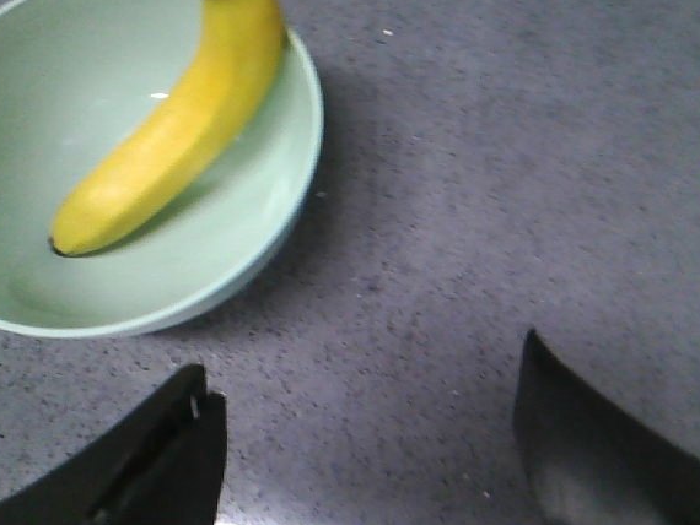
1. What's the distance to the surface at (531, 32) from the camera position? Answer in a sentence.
The range from the camera to the surface at (531, 32) is 40.1 centimeters.
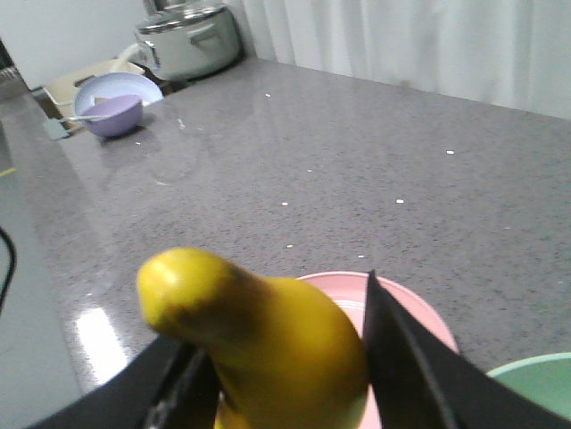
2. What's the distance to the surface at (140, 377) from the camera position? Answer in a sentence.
The range from the camera to the surface at (140, 377) is 7.4 centimeters.
